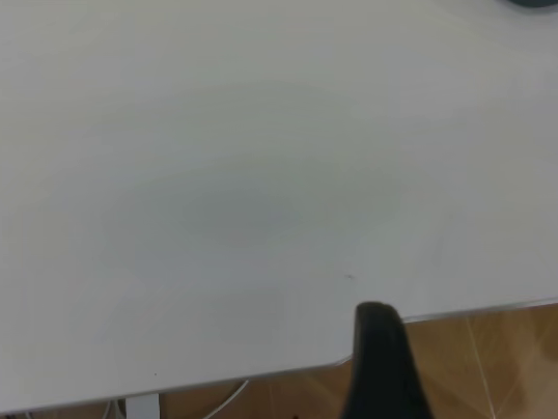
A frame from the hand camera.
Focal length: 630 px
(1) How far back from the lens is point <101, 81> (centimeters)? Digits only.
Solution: 54.7
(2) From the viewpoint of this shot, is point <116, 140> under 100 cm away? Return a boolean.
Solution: true
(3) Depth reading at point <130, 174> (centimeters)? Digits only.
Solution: 51.6
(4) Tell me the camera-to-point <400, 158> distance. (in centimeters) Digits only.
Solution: 52.3
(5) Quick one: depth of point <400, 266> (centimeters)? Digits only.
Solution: 49.1
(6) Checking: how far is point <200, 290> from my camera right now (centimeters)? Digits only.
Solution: 48.2
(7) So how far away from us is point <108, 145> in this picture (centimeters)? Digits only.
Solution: 52.5
